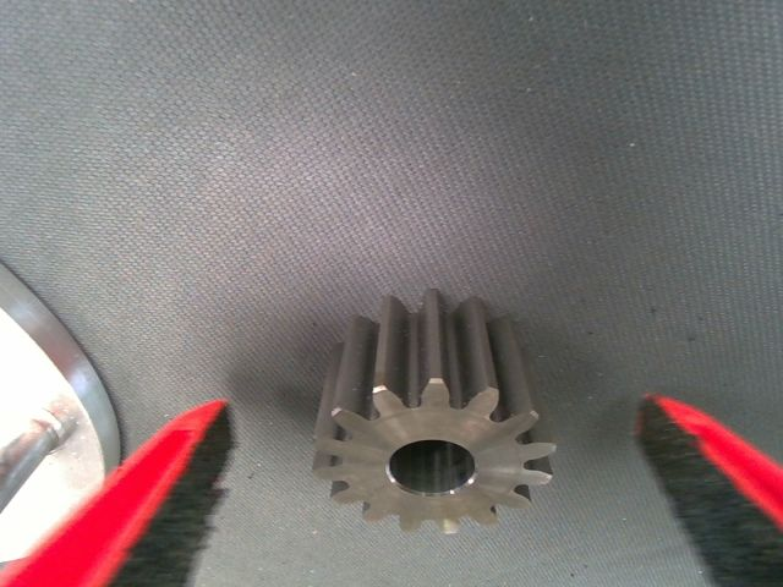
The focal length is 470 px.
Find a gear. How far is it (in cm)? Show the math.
Location: (428, 437)
Edge pixels: (321, 403), (538, 417)
Span in the image = √((538 - 321)² + (417 - 403)²) = 217 px
Actual span ≈ 3.9 cm
Depth = focal length × actual span / span in the image = 470 × 3.9 / 217 = 8.4 cm
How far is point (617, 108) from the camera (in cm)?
7.0
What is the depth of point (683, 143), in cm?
7.3
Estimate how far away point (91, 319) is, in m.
0.094
